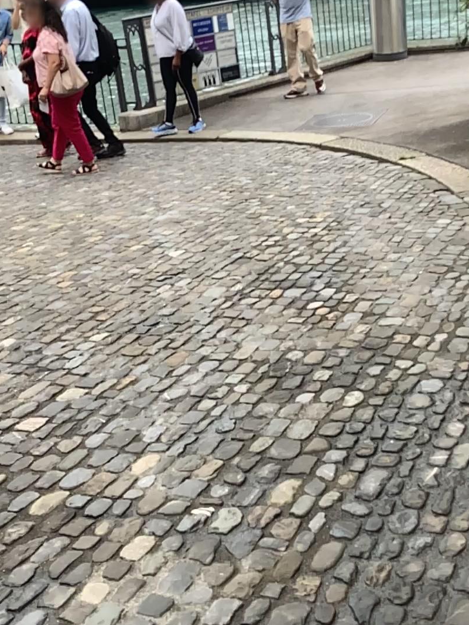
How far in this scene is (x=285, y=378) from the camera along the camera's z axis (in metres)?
3.68

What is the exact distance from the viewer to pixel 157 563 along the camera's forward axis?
261cm

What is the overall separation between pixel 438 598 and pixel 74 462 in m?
1.41

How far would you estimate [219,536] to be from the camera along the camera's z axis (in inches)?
106

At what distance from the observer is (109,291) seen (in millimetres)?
4980

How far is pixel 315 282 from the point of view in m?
4.71

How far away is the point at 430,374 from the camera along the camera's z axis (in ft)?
11.7

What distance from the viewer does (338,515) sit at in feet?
9.01

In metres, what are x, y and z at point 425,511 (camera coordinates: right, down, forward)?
(0.56, 0.58, 2.71)

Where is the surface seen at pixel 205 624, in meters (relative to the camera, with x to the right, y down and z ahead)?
(-0.07, 0.78, 2.34)

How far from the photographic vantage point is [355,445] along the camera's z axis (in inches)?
123

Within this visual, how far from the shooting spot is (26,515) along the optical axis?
9.64ft

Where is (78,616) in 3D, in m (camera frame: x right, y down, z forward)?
(-0.40, 0.78, 2.43)
